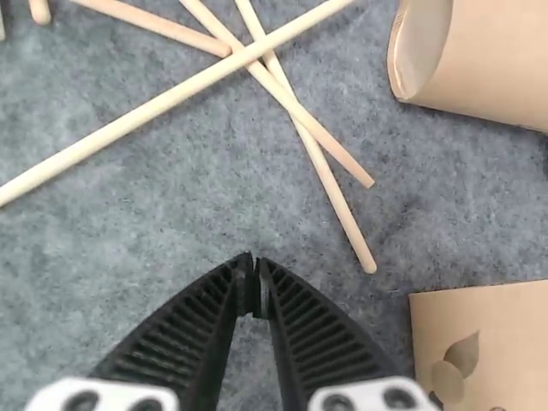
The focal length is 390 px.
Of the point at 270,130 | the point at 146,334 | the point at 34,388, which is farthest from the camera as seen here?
the point at 270,130

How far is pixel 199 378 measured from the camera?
8.0 centimetres

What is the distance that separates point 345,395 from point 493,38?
0.423 ft

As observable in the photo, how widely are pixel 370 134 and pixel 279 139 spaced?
0.044 m

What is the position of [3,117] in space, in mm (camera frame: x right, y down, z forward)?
(-94, -30, 130)

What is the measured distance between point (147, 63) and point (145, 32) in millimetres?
13

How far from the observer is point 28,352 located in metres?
0.123

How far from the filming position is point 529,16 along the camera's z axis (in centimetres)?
13.3

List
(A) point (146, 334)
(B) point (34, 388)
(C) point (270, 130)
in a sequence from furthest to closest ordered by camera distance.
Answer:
(C) point (270, 130) > (B) point (34, 388) > (A) point (146, 334)

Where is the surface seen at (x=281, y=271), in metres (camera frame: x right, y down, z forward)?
(0.000, 0.021, 0.124)

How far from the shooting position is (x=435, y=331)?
0.134 metres

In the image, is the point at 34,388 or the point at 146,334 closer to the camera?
the point at 146,334

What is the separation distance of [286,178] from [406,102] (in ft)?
0.211

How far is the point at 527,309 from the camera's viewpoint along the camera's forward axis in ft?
0.396

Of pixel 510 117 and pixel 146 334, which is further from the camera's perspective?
pixel 510 117

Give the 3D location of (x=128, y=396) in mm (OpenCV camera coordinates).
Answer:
(-28, 34, 70)

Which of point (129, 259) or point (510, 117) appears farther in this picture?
point (510, 117)

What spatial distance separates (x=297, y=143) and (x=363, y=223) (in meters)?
0.045

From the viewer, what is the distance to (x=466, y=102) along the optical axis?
15.6 centimetres

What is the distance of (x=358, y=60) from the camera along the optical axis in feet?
0.589

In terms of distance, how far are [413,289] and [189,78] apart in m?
0.128

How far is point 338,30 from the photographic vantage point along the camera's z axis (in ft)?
0.585

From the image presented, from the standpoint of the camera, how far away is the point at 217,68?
152 millimetres
